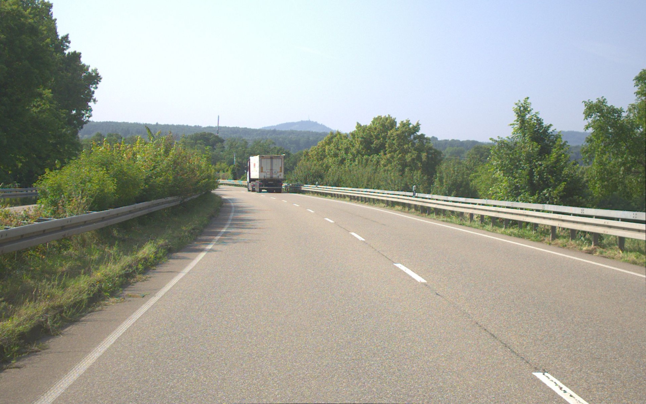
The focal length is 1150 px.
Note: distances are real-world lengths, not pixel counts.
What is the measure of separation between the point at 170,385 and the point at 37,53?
73.4 m

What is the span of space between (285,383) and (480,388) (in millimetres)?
1457

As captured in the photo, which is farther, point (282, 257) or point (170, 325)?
point (282, 257)

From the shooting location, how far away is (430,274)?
18175 millimetres

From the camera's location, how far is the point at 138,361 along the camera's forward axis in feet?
31.9

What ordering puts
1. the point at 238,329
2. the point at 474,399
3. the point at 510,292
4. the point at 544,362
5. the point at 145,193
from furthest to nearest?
the point at 145,193
the point at 510,292
the point at 238,329
the point at 544,362
the point at 474,399

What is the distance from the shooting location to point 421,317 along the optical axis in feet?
41.8

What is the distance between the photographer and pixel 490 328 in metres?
11.9

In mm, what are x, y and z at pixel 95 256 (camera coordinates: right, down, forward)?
(-3520, 907, 17979)

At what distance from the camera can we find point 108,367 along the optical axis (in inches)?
369

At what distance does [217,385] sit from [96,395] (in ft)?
3.05

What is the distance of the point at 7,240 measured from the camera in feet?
42.6

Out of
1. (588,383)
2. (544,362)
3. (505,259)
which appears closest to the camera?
(588,383)

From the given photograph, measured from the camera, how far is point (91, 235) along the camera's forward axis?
19.4 m

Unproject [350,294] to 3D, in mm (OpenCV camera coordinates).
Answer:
(385, 1262, 15179)

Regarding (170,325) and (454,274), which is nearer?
(170,325)

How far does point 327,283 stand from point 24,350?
24.4 ft

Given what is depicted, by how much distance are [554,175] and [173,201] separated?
16856 mm

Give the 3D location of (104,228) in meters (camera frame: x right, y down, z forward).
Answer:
(-3.70, 0.52, 19.77)

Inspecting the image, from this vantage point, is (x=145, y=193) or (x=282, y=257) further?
(x=145, y=193)

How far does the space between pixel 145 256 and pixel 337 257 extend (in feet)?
15.7

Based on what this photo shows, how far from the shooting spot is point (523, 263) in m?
20.9

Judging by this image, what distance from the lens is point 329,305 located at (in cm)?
1392
